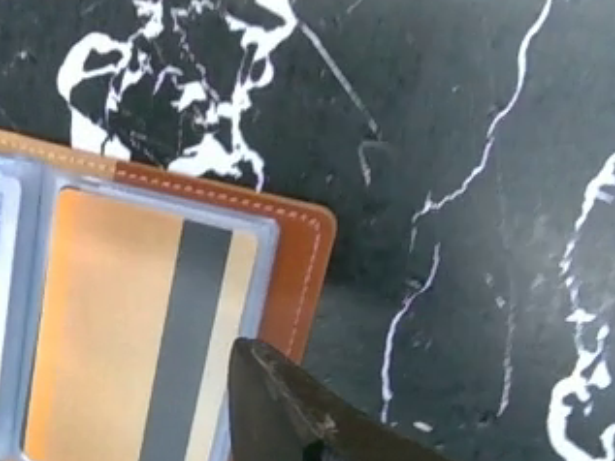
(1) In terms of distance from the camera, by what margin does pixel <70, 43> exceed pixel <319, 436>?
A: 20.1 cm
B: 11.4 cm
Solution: B
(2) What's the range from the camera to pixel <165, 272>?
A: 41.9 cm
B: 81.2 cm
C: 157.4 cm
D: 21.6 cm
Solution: D
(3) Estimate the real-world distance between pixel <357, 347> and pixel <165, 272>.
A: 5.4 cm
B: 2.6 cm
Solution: A
